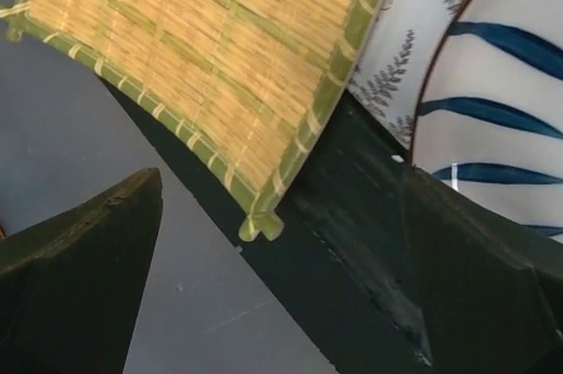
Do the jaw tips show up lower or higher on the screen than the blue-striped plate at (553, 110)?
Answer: lower
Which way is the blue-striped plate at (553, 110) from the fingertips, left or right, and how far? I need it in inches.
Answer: right 3.3
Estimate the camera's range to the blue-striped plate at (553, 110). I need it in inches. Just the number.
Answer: 6.0
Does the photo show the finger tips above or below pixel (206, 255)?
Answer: above
